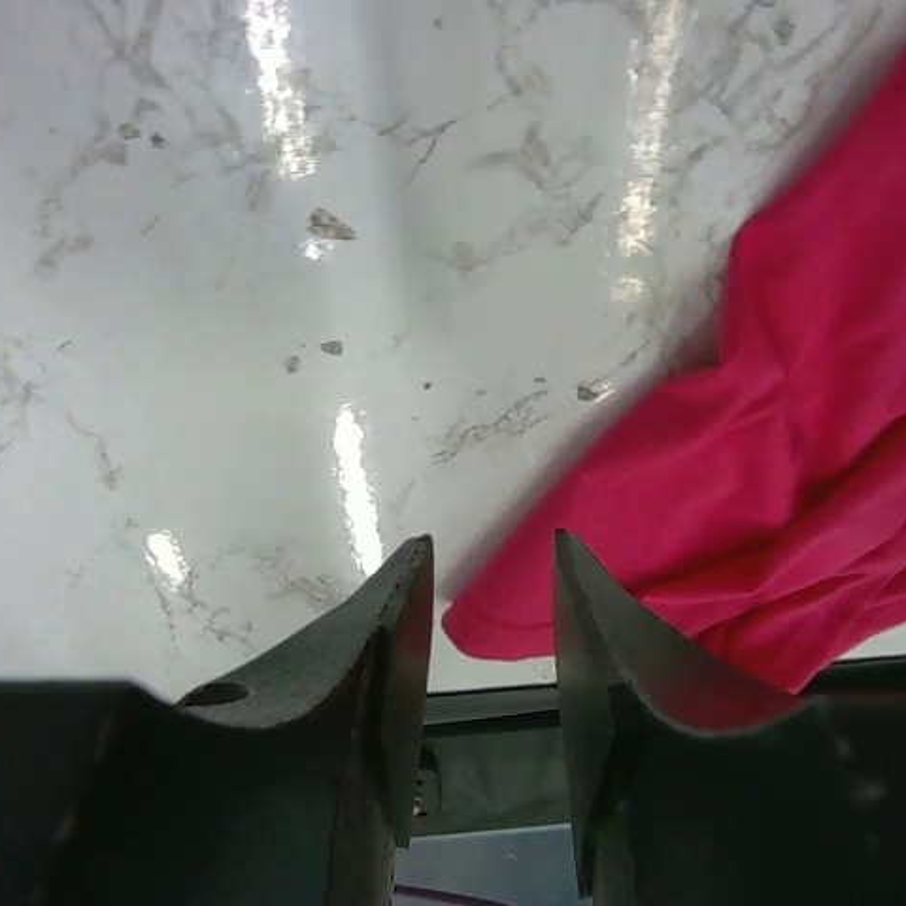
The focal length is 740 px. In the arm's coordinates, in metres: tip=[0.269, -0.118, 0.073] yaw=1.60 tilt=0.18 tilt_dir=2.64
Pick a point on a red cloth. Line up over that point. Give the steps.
Red cloth: at (878, 457)
Where the gripper would land: (469, 362)
Error right in the picture: about 0.121 m
Error up in the picture: about -0.035 m
Picture right, in the arm's axes = (cos(yaw), sin(yaw)) = (cos(1.60), sin(1.60)) = (-0.029, 1.000)
Picture up, in the arm's axes = (-sin(yaw), cos(yaw)) = (-1.000, -0.029)
Move = error right * picture right + error up * picture up = 0.121 * (-0.029, 1.000) + (-0.035) * (-1.000, -0.029) = (0.031, 0.122) m
New position = tip + move = (0.269, -0.118) + (0.031, 0.122) = (0.300, 0.004) m
Length of the move = sqrt(0.031^2 + 0.122^2) = 0.126 m
Lined up before moving (within 0.02 m)? 0.126 >= 0.02, so no
